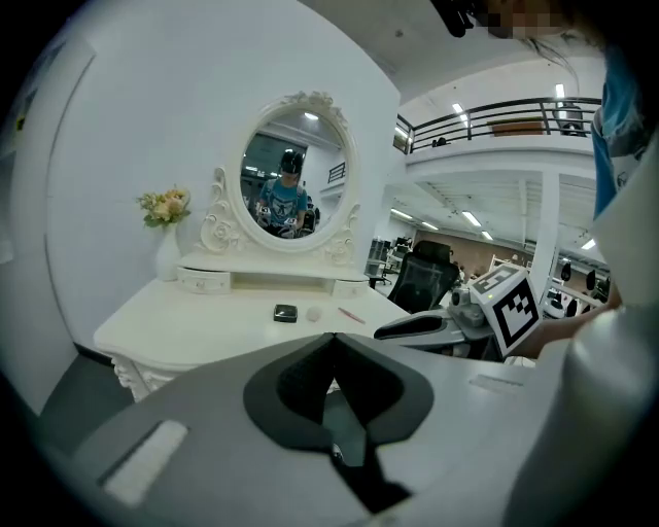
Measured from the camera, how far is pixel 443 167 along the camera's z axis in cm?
200.0

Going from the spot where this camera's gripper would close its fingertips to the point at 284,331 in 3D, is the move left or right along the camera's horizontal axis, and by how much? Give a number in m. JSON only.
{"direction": "left", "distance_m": 0.128}

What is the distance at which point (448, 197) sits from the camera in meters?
3.187

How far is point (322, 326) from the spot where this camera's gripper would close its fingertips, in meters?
0.343

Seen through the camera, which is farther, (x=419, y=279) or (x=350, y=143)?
(x=419, y=279)

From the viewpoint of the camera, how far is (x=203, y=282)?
395 mm

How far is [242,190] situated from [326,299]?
533 mm

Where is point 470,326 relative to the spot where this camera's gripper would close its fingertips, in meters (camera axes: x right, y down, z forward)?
(0.145, 0.021, 0.021)

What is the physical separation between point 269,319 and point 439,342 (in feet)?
1.299

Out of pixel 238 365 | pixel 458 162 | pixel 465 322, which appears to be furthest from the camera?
pixel 458 162

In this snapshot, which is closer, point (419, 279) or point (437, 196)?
point (419, 279)

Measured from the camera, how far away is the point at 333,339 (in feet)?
0.327

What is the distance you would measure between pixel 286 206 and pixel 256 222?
140 millimetres

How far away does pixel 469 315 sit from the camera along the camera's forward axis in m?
0.137

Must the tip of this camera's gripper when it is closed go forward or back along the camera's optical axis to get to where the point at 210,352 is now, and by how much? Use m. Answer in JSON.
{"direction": "forward", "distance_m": 0.123}

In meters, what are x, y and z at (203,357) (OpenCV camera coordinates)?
(-0.244, 0.186, 0.216)

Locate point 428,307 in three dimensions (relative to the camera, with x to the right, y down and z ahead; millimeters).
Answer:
(792, 387, 1121)

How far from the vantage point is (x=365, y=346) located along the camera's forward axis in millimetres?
85

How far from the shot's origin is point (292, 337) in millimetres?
353

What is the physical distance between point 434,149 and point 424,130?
0.949 meters

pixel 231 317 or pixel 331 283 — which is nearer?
pixel 231 317

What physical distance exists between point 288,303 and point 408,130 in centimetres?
407.2

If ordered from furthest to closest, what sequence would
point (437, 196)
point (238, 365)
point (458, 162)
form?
point (437, 196), point (458, 162), point (238, 365)

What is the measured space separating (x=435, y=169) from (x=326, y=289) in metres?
2.861

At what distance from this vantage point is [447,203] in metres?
3.409

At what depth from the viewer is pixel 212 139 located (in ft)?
1.303

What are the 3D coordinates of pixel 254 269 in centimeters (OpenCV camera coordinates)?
(-25.9, 3.1, 49.0)
